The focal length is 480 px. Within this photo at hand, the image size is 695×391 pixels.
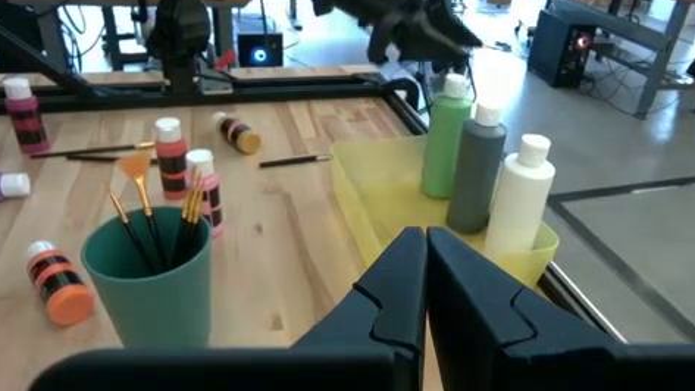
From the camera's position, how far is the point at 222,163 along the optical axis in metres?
0.69

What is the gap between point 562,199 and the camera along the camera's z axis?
2.18 meters

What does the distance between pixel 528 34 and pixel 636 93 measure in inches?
54.99

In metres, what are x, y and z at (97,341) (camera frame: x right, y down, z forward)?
(-0.211, 0.124, 0.434)

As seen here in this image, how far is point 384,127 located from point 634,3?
3.17 metres

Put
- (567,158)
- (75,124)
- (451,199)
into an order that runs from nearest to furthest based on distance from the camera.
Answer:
(451,199) < (75,124) < (567,158)

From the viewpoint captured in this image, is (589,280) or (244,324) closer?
(244,324)

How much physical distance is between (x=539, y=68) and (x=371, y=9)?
3.44 m

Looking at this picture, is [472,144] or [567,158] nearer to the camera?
[472,144]

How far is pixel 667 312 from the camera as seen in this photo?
1.60m

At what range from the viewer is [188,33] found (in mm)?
770

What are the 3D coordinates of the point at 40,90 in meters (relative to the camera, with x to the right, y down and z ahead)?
(-0.502, -0.174, 0.820)

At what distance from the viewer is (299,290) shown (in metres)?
0.49

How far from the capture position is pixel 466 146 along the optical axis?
1.723 ft

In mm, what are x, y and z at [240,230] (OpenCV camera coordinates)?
(-122, 39, 570)

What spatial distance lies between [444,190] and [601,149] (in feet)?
7.88

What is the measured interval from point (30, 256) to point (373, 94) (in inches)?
24.38

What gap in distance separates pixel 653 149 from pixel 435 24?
105.29 inches

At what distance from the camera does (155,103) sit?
83.0 cm

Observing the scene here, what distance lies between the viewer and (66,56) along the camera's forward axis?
67.19 inches

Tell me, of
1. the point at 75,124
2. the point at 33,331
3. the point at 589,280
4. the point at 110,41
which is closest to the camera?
the point at 33,331

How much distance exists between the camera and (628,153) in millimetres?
2594

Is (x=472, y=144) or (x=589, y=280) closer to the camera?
(x=472, y=144)
